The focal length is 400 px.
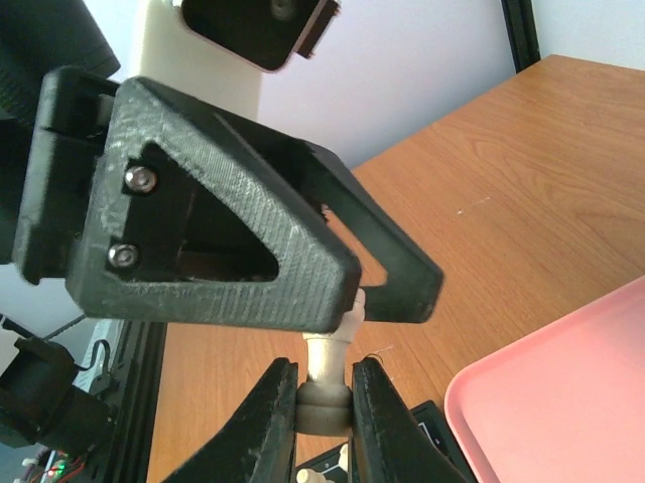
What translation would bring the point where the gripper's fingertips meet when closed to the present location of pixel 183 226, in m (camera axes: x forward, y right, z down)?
(0.016, -0.040, -0.038)

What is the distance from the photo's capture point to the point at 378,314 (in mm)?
116

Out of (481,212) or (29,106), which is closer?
(29,106)

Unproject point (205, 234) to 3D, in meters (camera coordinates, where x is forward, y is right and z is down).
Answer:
(0.132, -0.039, -0.002)

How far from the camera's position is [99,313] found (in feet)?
0.344

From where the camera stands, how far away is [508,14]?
0.605 metres

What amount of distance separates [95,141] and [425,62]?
0.621 meters

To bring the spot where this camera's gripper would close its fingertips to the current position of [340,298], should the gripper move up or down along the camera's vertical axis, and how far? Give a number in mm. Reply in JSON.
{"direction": "up", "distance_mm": 23}

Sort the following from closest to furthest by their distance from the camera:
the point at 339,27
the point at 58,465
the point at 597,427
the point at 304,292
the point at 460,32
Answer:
1. the point at 304,292
2. the point at 597,427
3. the point at 58,465
4. the point at 339,27
5. the point at 460,32

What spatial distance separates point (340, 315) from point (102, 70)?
158mm

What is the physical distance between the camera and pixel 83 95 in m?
0.110

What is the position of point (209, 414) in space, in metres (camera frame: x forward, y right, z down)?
(0.410, -0.119, 0.181)

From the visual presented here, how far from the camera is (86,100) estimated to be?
4.35 inches

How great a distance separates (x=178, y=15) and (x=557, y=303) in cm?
33.0

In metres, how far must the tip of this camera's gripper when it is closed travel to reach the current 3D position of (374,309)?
0.029

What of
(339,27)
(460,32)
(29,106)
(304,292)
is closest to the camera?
(304,292)

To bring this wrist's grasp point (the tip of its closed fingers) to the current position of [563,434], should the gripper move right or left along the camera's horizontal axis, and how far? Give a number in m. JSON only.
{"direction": "right", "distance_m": 0.155}

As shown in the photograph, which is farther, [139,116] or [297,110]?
[297,110]

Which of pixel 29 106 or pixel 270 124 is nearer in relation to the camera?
pixel 29 106

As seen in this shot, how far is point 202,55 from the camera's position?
0.440 ft

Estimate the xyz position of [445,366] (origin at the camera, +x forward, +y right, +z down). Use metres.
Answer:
(0.326, 0.102, 0.105)

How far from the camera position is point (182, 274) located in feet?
0.387

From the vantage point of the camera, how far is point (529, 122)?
509mm

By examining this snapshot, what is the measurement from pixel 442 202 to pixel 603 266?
18.8cm

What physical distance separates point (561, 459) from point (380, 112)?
54.4cm

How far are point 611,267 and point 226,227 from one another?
1.073 ft

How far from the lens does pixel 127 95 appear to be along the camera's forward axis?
9.9cm
